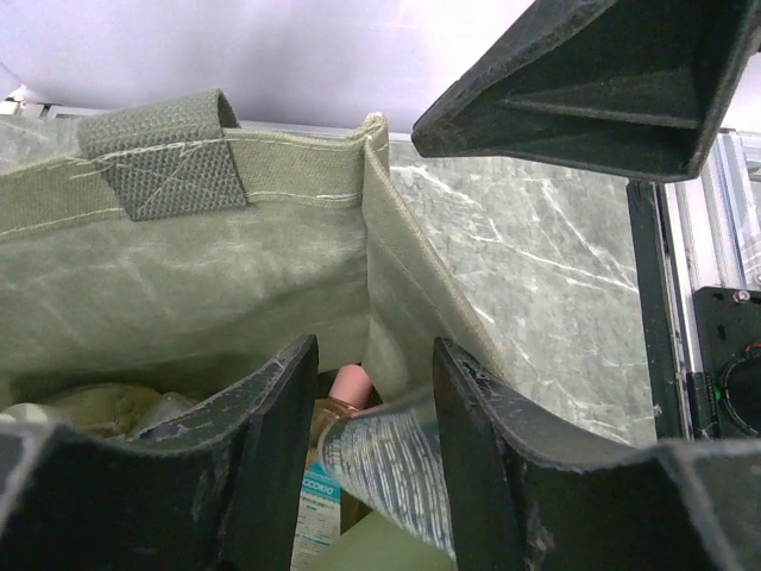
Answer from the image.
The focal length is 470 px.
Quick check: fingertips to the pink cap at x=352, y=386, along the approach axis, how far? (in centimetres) 9.2 centimetres
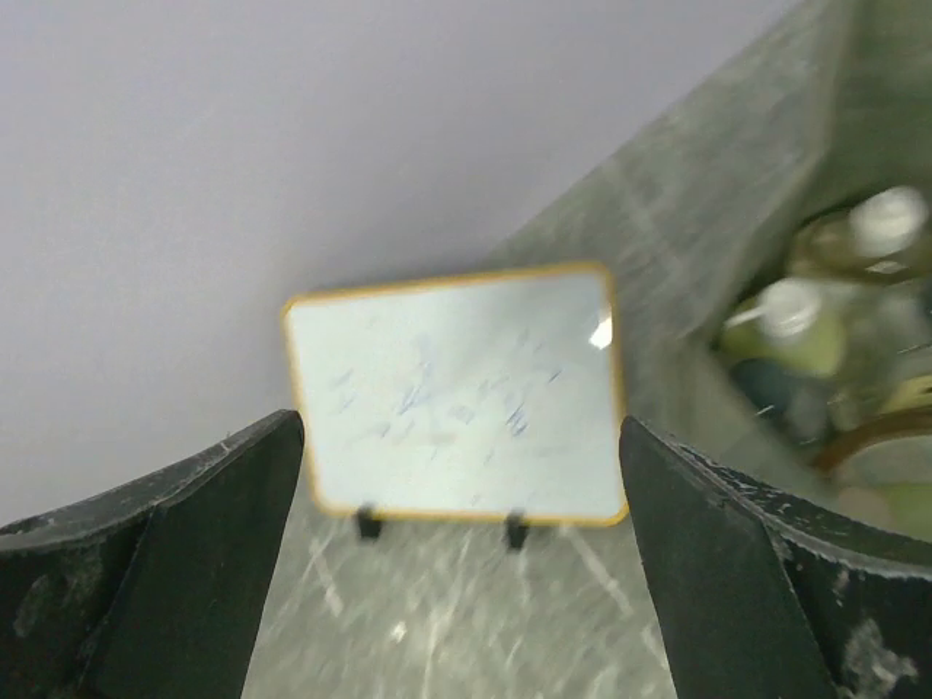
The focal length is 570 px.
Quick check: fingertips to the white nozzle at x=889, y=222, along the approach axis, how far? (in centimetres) 18.0 centimetres
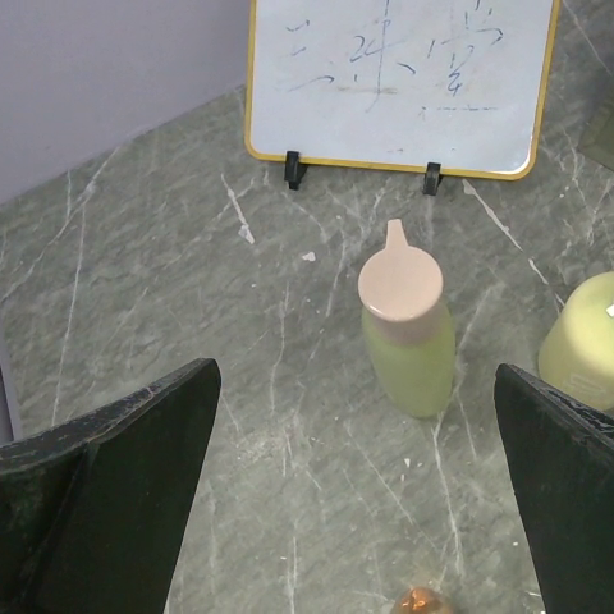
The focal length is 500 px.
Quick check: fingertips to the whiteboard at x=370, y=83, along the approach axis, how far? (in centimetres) 41.3 centimetres
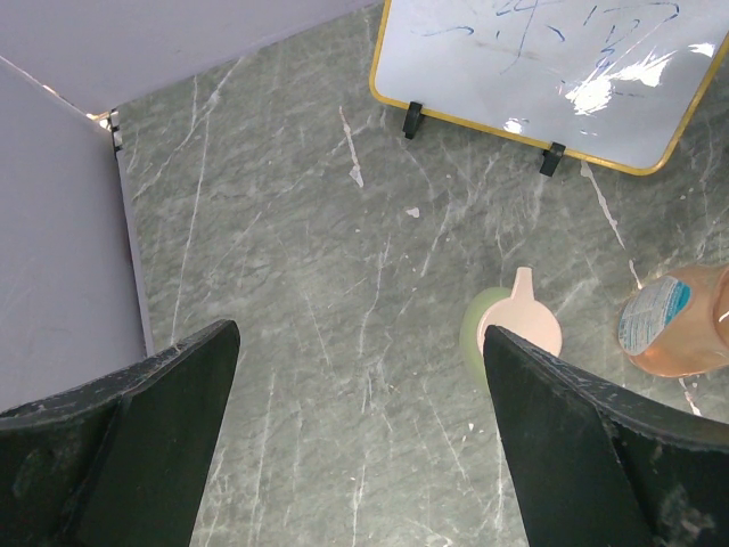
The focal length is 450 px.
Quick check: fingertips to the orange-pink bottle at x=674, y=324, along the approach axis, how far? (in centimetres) 9.1 centimetres
